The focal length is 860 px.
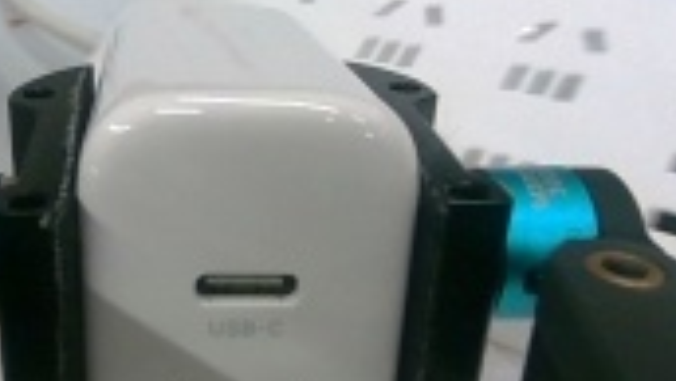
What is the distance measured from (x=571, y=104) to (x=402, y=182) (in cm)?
13.9

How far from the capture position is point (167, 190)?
8.0 centimetres

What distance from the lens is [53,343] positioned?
8.1 centimetres

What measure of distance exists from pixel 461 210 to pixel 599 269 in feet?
0.042

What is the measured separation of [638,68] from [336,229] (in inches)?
5.84

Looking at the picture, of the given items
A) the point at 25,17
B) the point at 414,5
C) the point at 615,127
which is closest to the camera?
the point at 615,127

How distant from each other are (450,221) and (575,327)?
1.5 centimetres

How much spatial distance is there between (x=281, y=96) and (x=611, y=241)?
34mm

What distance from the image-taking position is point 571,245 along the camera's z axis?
8.6cm

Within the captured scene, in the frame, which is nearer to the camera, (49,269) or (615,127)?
(49,269)

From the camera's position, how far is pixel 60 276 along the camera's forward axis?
0.259ft

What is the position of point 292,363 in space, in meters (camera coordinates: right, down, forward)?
(-0.005, 0.018, 0.088)

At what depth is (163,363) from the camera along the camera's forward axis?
86mm

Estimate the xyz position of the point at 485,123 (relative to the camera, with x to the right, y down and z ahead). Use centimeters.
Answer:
(3.4, -1.6, 21.9)

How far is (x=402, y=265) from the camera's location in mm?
89

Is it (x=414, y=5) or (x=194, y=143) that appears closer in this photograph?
(x=194, y=143)

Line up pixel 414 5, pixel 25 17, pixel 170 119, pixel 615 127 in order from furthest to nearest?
pixel 25 17
pixel 414 5
pixel 615 127
pixel 170 119

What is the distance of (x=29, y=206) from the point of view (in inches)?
3.18

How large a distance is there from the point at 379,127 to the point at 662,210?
5.03 inches

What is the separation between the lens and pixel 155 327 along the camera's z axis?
0.084 m

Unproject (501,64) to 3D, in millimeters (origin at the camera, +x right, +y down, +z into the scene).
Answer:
(39, -31, 226)

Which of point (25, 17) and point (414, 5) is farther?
point (25, 17)

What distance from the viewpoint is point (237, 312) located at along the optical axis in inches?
3.35
